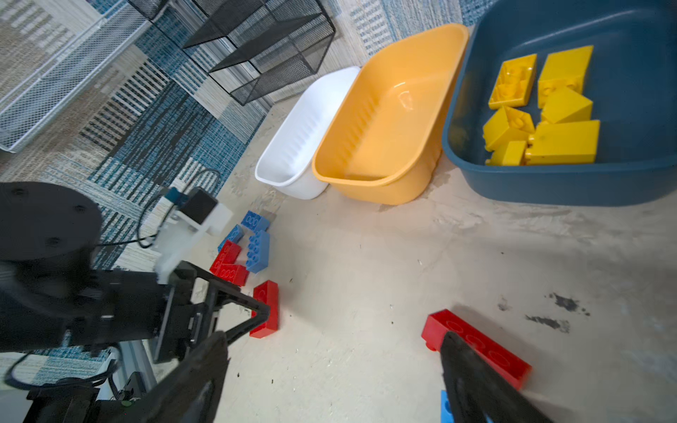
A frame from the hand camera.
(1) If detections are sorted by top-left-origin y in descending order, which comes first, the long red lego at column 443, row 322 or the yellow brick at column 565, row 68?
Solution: the long red lego
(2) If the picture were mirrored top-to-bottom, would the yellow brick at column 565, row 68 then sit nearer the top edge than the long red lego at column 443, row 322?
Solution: no
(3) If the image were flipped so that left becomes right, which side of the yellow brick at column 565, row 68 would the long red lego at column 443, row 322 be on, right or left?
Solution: right
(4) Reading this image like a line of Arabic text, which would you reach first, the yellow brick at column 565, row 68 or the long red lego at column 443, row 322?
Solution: the yellow brick
